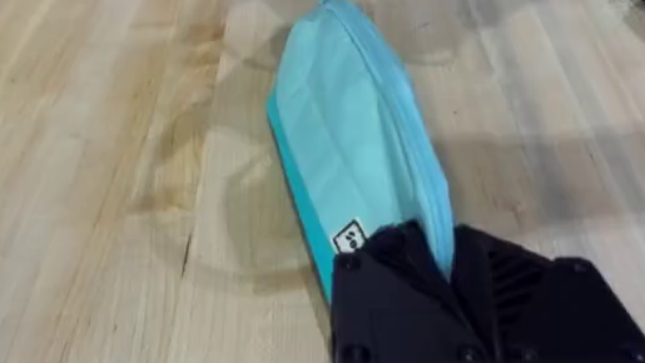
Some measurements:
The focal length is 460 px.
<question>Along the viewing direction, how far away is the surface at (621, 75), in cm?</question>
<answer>36.5 cm.</answer>
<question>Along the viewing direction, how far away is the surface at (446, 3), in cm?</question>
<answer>43.4 cm.</answer>
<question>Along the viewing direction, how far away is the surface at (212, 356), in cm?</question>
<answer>24.7 cm.</answer>
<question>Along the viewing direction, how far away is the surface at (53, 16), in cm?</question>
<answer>45.2 cm.</answer>
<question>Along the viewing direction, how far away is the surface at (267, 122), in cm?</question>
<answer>35.2 cm.</answer>
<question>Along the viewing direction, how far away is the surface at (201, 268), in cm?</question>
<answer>28.0 cm.</answer>
